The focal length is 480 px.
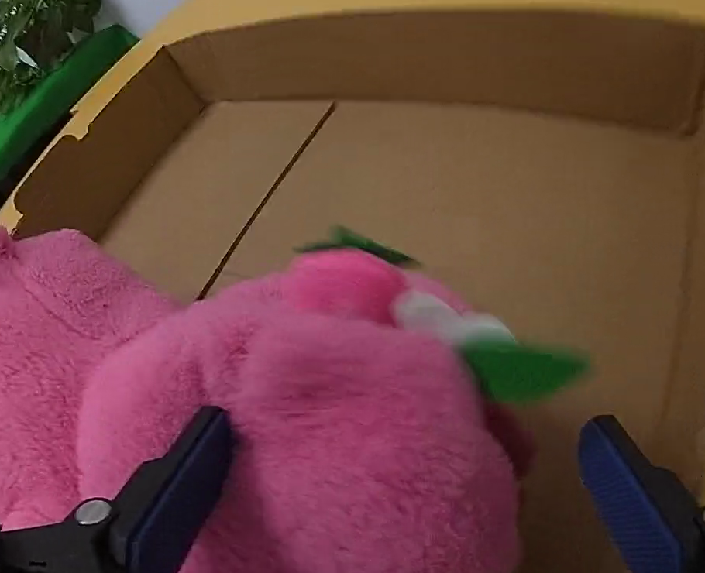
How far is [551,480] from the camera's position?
16.9cm

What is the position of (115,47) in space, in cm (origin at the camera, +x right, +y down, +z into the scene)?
(-62.6, -60.1, 100.6)

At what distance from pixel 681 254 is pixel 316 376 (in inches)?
7.68

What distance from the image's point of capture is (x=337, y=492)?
0.299ft

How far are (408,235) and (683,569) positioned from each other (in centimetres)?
22.4

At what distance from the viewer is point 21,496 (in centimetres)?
10.3

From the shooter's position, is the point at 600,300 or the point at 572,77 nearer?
the point at 600,300

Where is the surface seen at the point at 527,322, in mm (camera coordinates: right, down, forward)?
(80, 17, 210)

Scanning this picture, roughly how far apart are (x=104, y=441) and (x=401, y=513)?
74mm

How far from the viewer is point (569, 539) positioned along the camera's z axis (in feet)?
0.50

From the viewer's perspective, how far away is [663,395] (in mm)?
167

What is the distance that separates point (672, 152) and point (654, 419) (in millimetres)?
161

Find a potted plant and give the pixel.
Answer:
(17, 33)

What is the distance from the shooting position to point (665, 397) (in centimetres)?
16.5

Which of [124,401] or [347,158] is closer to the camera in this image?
[124,401]

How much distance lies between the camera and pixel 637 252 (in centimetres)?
20.6

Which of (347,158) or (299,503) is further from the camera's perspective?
(347,158)

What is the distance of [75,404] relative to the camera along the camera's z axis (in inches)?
4.77
